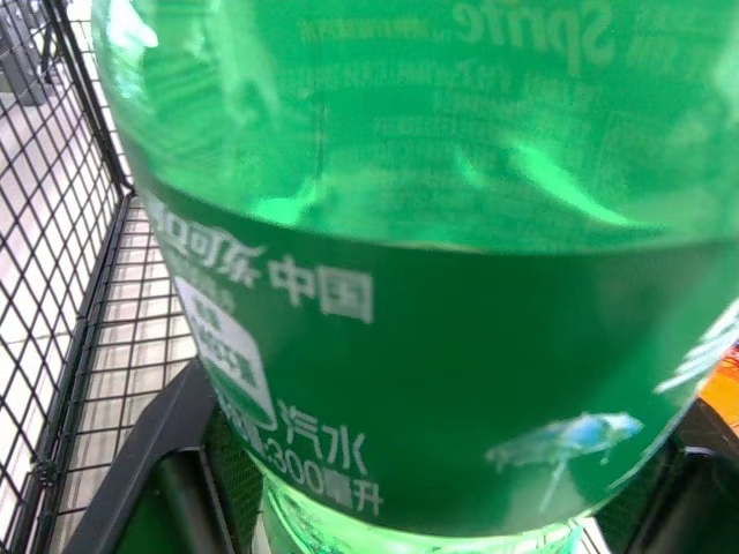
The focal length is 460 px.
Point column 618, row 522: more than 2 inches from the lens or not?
Yep.
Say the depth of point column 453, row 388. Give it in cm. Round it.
About 5 centimetres.
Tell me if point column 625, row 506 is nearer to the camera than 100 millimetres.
Yep.
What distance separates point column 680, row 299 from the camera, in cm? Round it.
About 5 centimetres.
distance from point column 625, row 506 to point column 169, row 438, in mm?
About 69 millimetres.
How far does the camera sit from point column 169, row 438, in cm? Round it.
About 6 centimetres.
